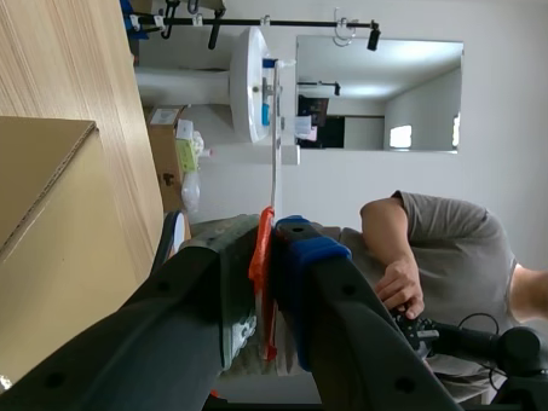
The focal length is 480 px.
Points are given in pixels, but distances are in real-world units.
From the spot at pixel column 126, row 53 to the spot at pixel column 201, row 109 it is 187 cm.
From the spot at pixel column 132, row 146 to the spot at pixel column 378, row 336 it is 50 cm.
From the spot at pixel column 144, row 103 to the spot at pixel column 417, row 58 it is 138 cm.
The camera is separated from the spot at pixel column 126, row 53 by 51 cm.
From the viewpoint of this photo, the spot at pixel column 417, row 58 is 240 cm away.
